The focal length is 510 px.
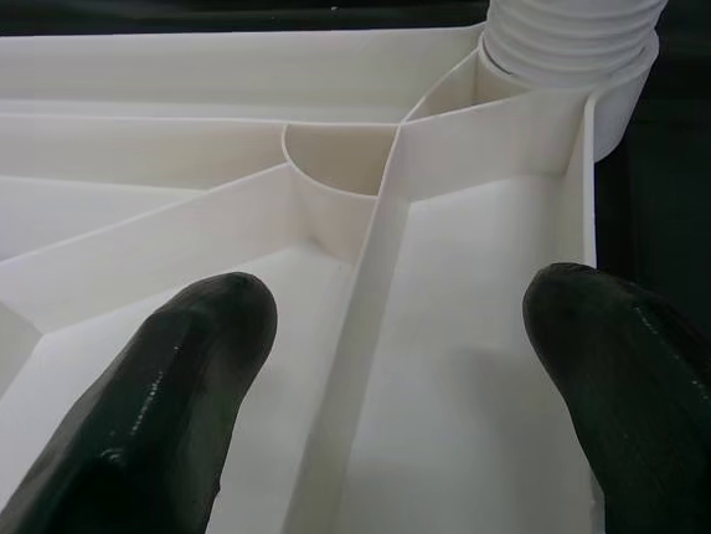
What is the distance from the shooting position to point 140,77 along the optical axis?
21.3 centimetres

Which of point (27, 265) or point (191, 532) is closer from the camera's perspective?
point (191, 532)

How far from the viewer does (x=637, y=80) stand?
0.14 meters

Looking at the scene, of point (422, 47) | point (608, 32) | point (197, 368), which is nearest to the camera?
point (197, 368)

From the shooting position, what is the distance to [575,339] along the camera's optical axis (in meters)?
0.08

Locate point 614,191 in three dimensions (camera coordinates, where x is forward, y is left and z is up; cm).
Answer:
(16.0, -8.3, 2.4)

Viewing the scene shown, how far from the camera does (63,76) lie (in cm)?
22.0

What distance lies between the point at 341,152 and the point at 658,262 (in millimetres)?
98

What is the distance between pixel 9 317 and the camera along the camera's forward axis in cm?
15.8

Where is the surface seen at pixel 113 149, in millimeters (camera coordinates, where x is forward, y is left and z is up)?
(183, 88, 43)

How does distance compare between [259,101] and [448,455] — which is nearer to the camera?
[448,455]

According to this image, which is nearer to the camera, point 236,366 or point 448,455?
point 236,366

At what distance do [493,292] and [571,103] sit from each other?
0.197 ft

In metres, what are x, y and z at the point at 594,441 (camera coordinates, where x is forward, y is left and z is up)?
(0.080, -0.038, -0.027)

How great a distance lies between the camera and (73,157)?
19.1cm

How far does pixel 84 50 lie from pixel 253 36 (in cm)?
7.8

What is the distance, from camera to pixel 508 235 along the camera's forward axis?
156 mm

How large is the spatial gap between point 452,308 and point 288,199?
0.06m

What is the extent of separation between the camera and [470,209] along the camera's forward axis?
0.16 m

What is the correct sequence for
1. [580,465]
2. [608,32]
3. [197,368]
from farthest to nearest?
1. [608,32]
2. [580,465]
3. [197,368]

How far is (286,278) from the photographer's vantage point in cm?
15.9

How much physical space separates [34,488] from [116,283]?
0.372ft
